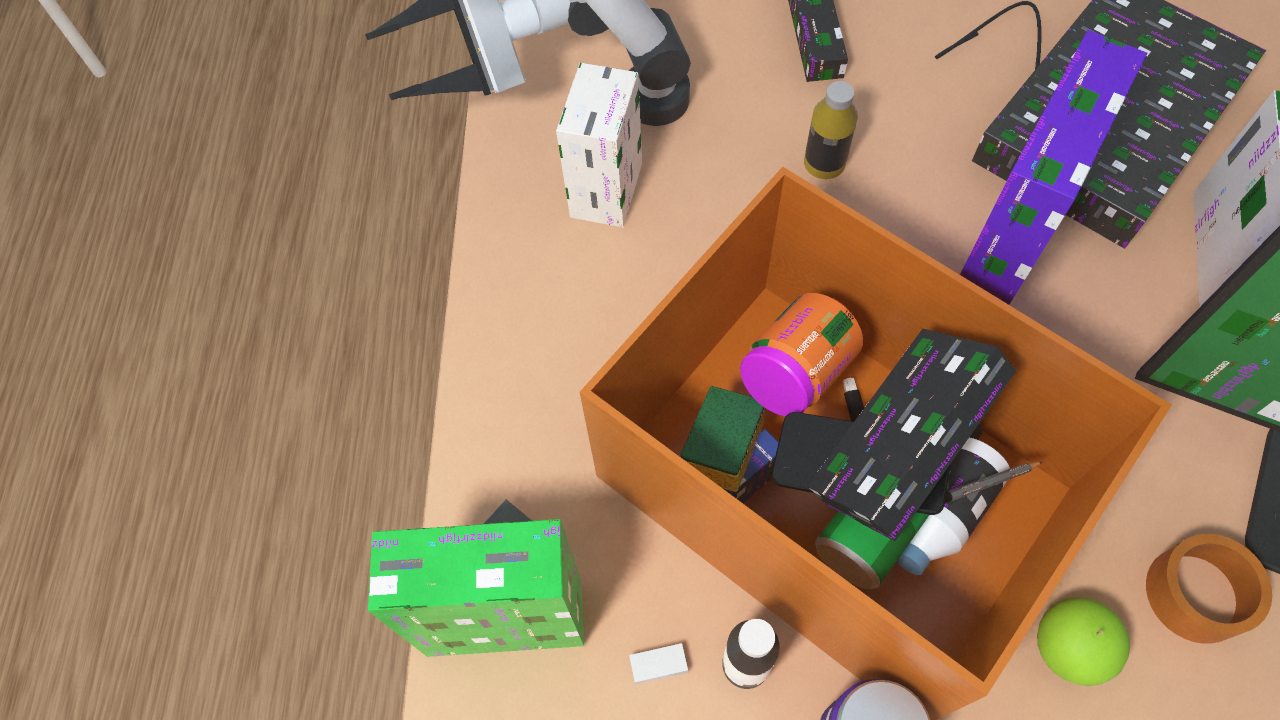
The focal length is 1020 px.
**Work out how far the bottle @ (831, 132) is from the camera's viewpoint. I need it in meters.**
1.149

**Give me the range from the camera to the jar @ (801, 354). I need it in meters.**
0.933

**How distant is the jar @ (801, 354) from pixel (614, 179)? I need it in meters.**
0.323

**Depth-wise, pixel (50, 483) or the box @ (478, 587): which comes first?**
box @ (478, 587)

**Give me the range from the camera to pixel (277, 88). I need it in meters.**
2.294

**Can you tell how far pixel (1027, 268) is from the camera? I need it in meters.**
0.938

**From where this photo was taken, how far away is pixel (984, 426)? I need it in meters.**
1.070

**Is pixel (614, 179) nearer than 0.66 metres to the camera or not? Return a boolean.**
False

